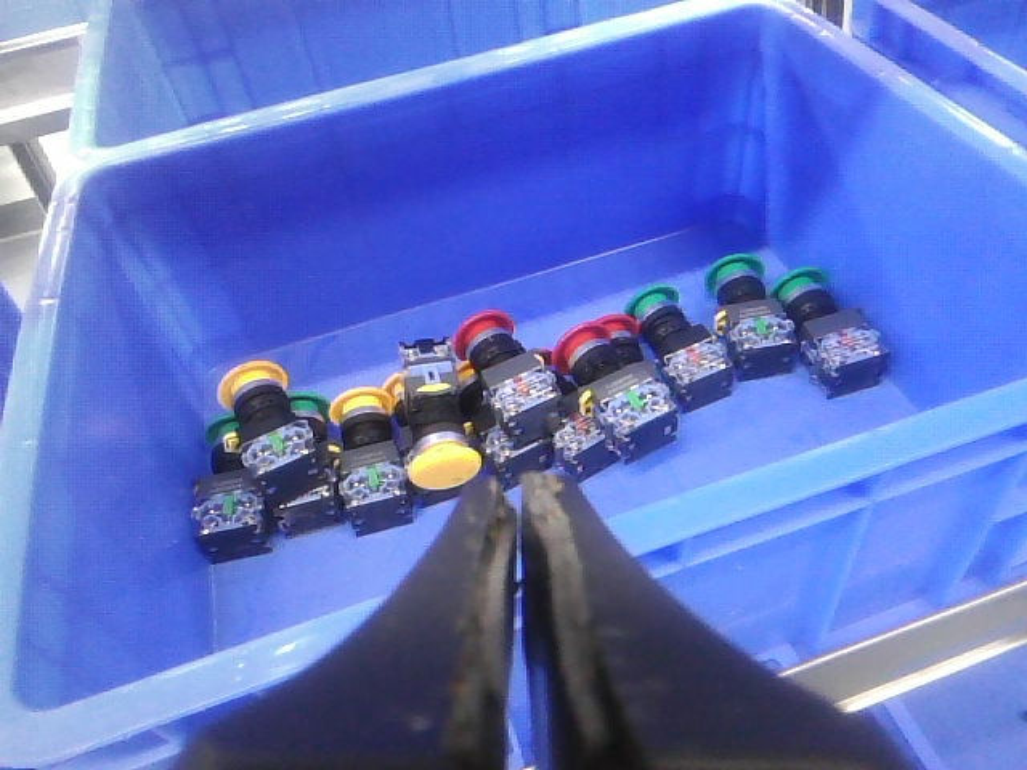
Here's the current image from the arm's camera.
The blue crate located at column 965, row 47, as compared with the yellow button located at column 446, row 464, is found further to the right in the image.
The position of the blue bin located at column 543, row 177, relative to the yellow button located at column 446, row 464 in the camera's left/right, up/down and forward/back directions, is 0.053 meters to the right, 0.170 meters up and 0.107 meters forward.
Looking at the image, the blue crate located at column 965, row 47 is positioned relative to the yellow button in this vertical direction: up.
